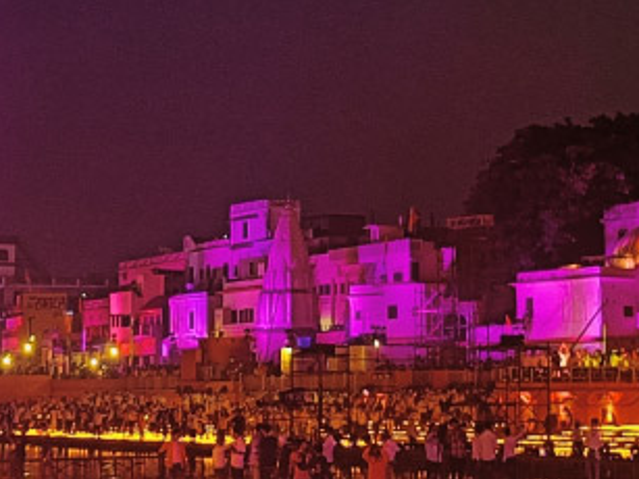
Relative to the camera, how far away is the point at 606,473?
38050 millimetres

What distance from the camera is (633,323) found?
6746 centimetres

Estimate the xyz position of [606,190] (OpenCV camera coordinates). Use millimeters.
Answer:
(10945, -1856, 79313)

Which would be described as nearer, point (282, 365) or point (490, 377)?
point (490, 377)

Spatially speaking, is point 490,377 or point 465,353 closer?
point 490,377

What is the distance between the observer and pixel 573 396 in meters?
55.1

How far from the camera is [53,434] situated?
6850cm

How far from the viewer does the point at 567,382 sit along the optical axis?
180ft

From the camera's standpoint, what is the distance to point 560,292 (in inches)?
2754

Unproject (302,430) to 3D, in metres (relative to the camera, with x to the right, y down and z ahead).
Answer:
(-0.42, 4.74, 51.54)

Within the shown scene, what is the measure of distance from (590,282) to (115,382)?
20.4 m

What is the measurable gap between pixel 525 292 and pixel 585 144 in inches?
398

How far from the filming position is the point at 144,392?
251ft

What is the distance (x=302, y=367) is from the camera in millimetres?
72114

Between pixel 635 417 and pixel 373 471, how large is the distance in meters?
24.0

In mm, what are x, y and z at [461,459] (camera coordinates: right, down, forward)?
(2605, 4046, 38166)

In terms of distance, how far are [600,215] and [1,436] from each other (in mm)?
24765

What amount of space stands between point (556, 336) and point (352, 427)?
2066 centimetres

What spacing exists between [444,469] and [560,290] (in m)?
33.0

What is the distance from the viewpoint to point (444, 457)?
124ft
